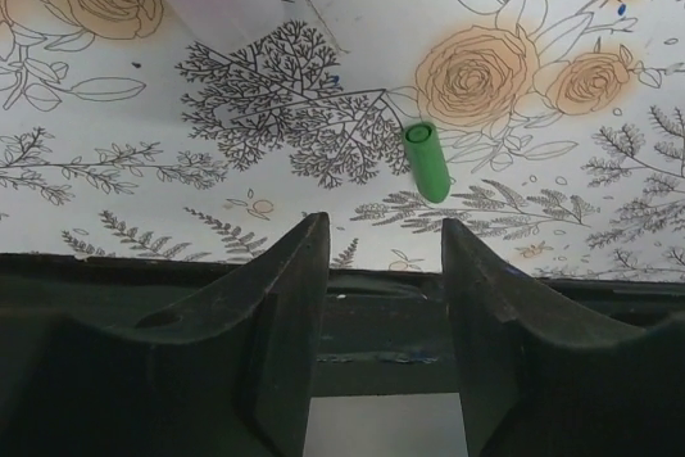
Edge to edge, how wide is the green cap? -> 1.2 centimetres
